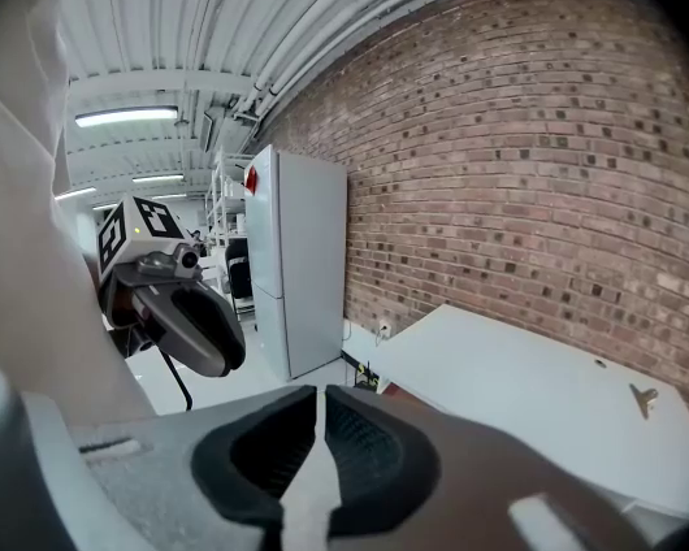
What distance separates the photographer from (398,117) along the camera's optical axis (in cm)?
97.5

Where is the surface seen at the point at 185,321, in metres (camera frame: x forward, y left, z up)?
(0.127, 0.129, -0.037)

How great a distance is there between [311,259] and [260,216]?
408 millimetres

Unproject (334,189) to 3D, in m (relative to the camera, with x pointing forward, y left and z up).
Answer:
(1.230, 0.056, 0.562)

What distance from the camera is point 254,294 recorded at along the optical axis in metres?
1.449

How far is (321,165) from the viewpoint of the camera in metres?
1.127

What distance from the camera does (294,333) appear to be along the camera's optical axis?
49.32 inches

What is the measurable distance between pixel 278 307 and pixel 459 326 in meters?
0.955

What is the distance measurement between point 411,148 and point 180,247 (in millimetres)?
1180

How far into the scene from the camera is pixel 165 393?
967 millimetres

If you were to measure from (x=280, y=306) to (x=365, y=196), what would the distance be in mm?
897

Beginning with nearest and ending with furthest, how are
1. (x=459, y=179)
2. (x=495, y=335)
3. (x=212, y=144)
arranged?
(x=495, y=335) < (x=459, y=179) < (x=212, y=144)

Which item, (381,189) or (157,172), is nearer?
(381,189)

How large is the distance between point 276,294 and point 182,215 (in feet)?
15.489

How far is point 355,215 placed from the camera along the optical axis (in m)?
1.365

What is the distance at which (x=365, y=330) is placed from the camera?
144.0 centimetres

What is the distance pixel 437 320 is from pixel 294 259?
0.822 m

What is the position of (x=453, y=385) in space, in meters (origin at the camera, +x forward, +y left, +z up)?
(0.418, -0.273, -0.264)

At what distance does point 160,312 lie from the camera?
0.376 feet

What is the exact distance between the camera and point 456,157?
32.03 inches

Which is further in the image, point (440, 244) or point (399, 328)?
point (399, 328)

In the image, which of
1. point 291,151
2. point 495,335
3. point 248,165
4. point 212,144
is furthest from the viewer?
point 212,144

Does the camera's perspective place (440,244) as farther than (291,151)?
No
